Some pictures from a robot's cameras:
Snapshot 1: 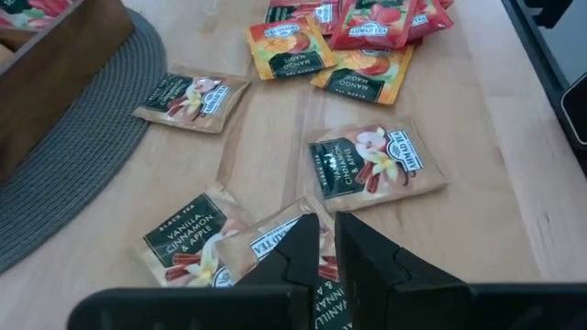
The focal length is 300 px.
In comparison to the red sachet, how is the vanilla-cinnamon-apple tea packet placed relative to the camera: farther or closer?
closer

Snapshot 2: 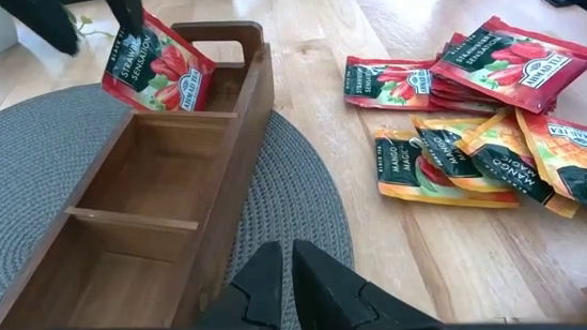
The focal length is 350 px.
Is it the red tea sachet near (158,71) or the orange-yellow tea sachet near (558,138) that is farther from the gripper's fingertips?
orange-yellow tea sachet

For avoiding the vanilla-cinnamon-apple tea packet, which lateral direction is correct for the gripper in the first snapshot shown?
right

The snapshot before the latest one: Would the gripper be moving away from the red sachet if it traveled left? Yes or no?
yes

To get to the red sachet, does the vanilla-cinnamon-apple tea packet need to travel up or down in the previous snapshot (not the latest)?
up

